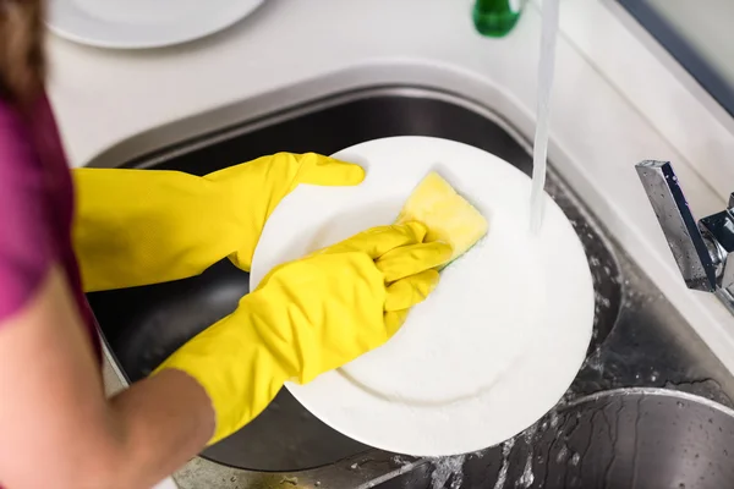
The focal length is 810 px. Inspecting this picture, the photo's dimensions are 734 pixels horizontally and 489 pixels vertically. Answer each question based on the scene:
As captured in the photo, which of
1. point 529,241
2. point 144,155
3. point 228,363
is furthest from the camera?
point 144,155

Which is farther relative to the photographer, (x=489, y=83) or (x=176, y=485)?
(x=489, y=83)

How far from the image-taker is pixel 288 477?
2.57 ft

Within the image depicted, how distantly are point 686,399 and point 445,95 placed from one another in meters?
0.47

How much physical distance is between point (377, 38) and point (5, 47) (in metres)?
0.68

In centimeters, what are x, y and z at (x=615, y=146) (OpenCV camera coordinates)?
(29, -11, 94)

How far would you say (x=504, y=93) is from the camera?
101 cm

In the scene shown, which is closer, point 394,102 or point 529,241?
point 529,241

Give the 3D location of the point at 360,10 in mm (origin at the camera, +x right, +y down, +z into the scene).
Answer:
(-9, -313, 1084)

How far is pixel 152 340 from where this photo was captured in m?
1.03

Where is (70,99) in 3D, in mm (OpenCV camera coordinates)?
(-362, -177, 991)

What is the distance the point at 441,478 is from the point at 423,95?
1.61ft

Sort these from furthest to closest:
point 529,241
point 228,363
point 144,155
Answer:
point 144,155, point 529,241, point 228,363

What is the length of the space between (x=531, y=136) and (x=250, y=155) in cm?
36

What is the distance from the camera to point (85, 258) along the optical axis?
2.78 feet

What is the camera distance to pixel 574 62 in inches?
39.8

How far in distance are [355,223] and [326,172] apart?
63 mm

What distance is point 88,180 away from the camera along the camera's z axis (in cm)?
85

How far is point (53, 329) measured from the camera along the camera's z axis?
0.45m

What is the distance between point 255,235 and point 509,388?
1.07ft

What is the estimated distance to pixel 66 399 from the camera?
47cm

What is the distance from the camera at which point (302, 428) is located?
0.94 m

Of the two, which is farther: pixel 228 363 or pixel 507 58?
pixel 507 58
